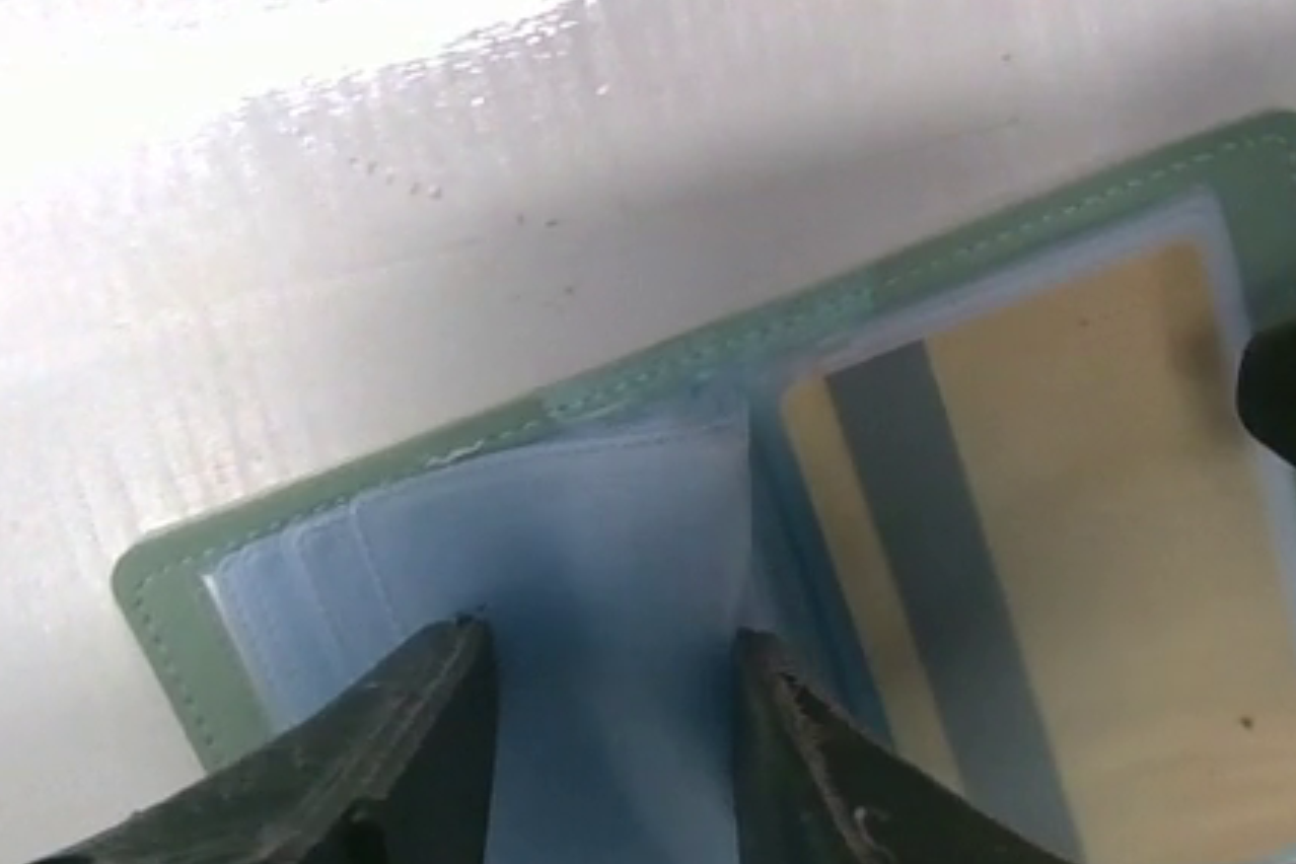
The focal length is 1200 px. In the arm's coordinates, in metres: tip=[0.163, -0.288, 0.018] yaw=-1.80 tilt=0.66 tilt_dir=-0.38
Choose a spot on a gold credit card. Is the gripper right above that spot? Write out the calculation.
Gold credit card: pixel (1032, 479)
Going straight down, the gripper lands at: (603, 630)
Offset right in the image ~ 0.056 m
Offset up in the image ~ 0.019 m
Image right, in the arm's axes = (cos(yaw), sin(yaw)) = (cos(-1.80), sin(-1.80)) = (-0.227, -0.974)
Image up, in the arm's axes = (-sin(yaw), cos(yaw)) = (0.974, -0.227)
Move = offset right * image right + offset up * image up = 0.056 * (-0.227, -0.974) + 0.019 * (0.974, -0.227) = (0.006, -0.059) m
Goal = tip + move = (0.163, -0.288) + (0.006, -0.059) = (0.169, -0.347) m
Length of the move = sqrt(0.006**2 + (-0.059)**2) = 0.059 m
Lined up (within 0.02 m)? 0.059 >= 0.02, so no
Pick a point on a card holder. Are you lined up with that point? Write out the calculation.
Card holder: pixel (965, 470)
Going straight down, the gripper lands at: (603, 630)
Offset right in the image ~ 0.047 m
Offset up in the image ~ 0.020 m
Image right, in the arm's axes = (cos(yaw), sin(yaw)) = (cos(-1.80), sin(-1.80)) = (-0.227, -0.974)
Image up, in the arm's axes = (-sin(yaw), cos(yaw)) = (0.974, -0.227)
Move = offset right * image right + offset up * image up = 0.047 * (-0.227, -0.974) + 0.020 * (0.974, -0.227) = (0.009, -0.050) m
Goal = tip + move = (0.163, -0.288) + (0.009, -0.050) = (0.172, -0.338) m
Length of the move = sqrt(0.009**2 + (-0.050)**2) = 0.051 m
Lined up (within 0.02 m)? 0.051 >= 0.02, so no
